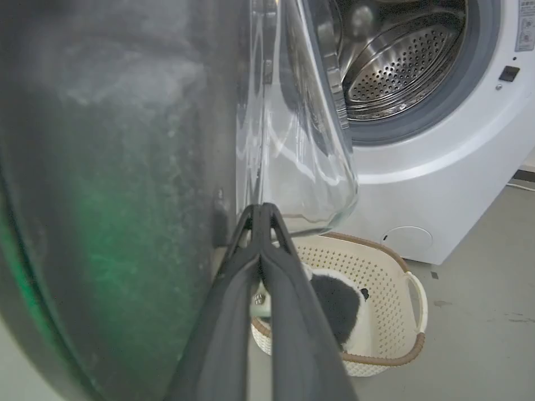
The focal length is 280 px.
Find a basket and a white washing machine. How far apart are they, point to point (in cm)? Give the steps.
Basket: at (374, 267), depth ≈ 57.8 cm
White washing machine: at (444, 144), depth ≈ 50.0 cm
Difference across the image ≈ 26.5 cm
Depth difference = 57.8 - 50.0 = 7.8 cm
Straight-line distance = √(difference across the image² + depth difference²) = √(26.5² + 7.8²) = 27.6 cm
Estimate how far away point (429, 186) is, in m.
0.543
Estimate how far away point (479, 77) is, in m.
0.422
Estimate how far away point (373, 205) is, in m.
0.603
